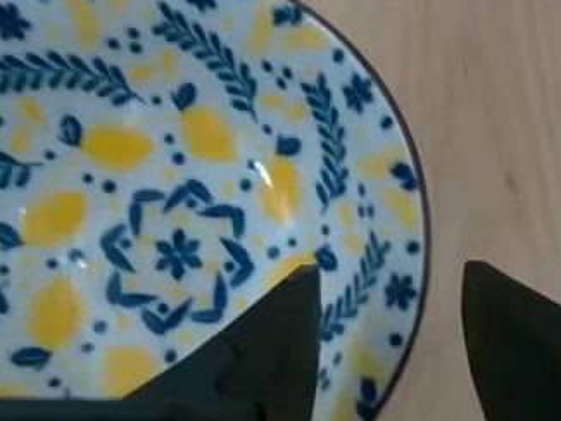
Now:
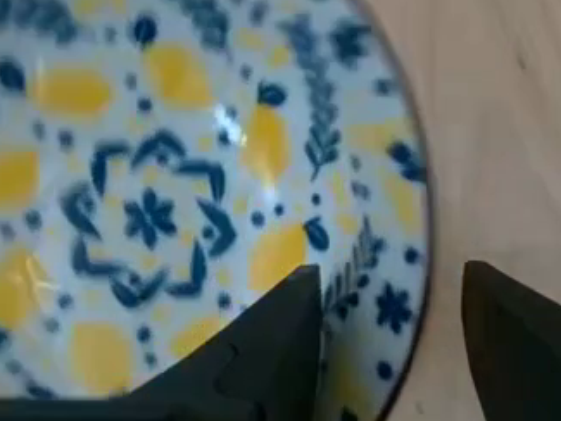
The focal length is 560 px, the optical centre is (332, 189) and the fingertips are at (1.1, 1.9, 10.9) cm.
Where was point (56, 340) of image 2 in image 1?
[90, 361]
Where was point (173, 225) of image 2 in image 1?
[198, 259]
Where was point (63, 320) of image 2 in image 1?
[97, 343]
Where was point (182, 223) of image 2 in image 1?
[206, 258]
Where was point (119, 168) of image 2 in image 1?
[154, 211]
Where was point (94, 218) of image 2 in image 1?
[128, 254]
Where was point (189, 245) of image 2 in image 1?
[212, 277]
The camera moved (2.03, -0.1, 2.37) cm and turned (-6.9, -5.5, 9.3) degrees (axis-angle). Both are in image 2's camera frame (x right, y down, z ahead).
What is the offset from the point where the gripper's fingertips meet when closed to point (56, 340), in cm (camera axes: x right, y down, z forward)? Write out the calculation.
Match in image 1: (90, 361)
Lens distortion: small
With the camera's turn undone = (90, 361) rotated by (6.9, 5.5, -9.3) degrees = (181, 315)
Parallax in x = 181 - 56 = 125 px
Pixels from centre = 181 - 332 = -151 px
Depth = (focal length * move right - pixels from centre * move ahead) / parallax = (560 * 2.03 - (-151) * 2.37) / 125 = (1136.8 - (-357.87)) / 125 = 1494.67 / 125 = 12.0 cm
Right of the camera = (x - centre x) * depth / focal length = (56 - 332) * 12.0 / 560 = -5.9 cm
Down from the camera = (y - centre y) * depth / focal length = (340 - 189) * 12.0 / 560 = 3.2 cm
Offset = (right, down, depth) - fingertips = (-5.9, 3.2, 12.0) - (1.1, 1.9, 10.9) = (-7.0, 1.3, 1.1) cm
Between the fingers? no
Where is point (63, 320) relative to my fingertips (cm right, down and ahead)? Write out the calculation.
Match in image 1: (97, 343)
Lens distortion: small
With the camera's turn undone = (97, 343) rotated by (6.9, 5.5, -9.3) degrees = (184, 298)
Parallax in x = 184 - 63 = 121 px
Pixels from centre = 184 - 332 = -148 px
Depth = (focal length * move right - pixels from centre * move ahead) / parallax = (560 * 2.03 - (-148) * 2.37) / 121 = (1136.8 - (-350.76)) / 121 = 1487.56 / 121 = 12.3 cm
Right of the camera = (x - centre x) * depth / focal length = (63 - 332) * 12.3 / 560 = -5.9 cm
Down from the camera = (y - centre y) * depth / focal length = (320 - 189) * 12.3 / 560 = 2.9 cm
Offset = (right, down, depth) - fingertips = (-5.9, 2.9, 12.3) - (1.1, 1.9, 10.9) = (-7.0, 1.0, 1.4) cm
Between the fingers? no
